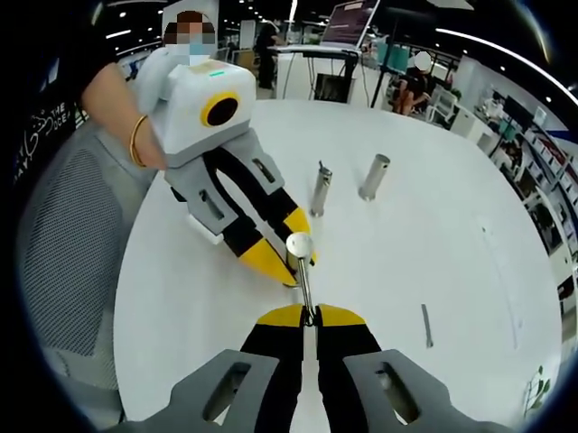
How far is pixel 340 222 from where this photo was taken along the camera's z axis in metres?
0.221

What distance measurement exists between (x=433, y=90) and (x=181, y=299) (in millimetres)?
2802

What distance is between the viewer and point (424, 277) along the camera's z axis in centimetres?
18.4

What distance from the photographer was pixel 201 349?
123 millimetres

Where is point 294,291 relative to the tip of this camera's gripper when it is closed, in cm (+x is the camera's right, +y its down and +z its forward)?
(-1.0, 0.4, 4.3)

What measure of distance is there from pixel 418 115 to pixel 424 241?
2459 mm

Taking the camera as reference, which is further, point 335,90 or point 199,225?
point 335,90

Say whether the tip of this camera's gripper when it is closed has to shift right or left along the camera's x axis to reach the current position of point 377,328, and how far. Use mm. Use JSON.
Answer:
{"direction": "right", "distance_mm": 68}

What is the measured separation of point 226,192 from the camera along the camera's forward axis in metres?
0.134

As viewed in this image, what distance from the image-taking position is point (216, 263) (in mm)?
175

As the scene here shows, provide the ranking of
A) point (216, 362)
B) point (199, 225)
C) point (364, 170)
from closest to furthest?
point (216, 362) → point (199, 225) → point (364, 170)

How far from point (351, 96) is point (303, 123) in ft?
6.043

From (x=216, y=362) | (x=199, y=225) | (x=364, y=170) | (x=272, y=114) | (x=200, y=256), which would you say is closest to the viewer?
(x=216, y=362)

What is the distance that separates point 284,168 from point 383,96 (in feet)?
6.683

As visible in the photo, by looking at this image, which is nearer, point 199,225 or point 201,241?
point 199,225

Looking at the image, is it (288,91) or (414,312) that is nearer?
(414,312)

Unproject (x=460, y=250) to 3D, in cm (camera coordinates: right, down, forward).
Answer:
(23.9, 4.5, 21.1)

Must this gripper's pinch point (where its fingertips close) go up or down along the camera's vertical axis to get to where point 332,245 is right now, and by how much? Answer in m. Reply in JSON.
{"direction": "up", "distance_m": 0.035}

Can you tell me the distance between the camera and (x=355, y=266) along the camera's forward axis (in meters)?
0.188

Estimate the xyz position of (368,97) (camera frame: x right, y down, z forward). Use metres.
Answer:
(0.672, -1.231, 1.545)

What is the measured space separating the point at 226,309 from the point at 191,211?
0.094m

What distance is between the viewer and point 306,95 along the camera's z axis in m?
1.678

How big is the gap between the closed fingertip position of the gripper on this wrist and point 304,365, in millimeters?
60

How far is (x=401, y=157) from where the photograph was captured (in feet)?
1.098

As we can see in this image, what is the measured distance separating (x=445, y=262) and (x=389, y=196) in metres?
0.127

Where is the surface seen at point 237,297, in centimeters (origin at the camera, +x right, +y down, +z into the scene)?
(-5.8, 7.0, 15.9)

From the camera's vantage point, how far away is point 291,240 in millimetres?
129
